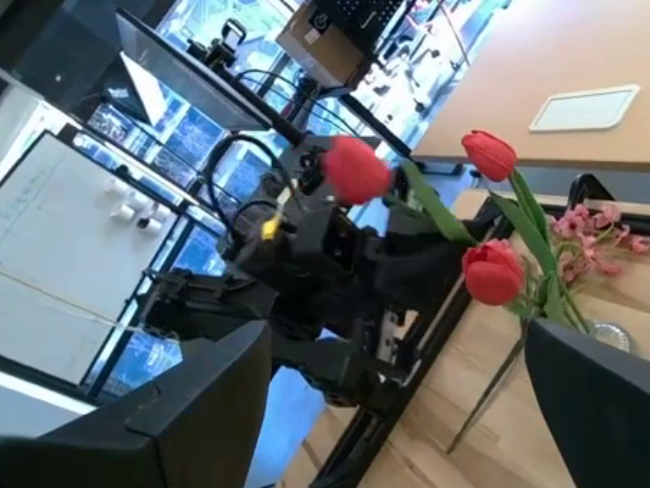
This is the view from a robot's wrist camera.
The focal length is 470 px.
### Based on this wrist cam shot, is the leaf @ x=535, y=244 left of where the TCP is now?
No.

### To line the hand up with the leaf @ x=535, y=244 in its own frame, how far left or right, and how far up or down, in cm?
Right 13.6cm; down 7.0cm.

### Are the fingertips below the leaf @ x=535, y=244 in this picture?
Yes.

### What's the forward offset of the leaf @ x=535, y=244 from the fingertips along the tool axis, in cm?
Around 27.9cm.

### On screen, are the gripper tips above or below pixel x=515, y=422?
Above.

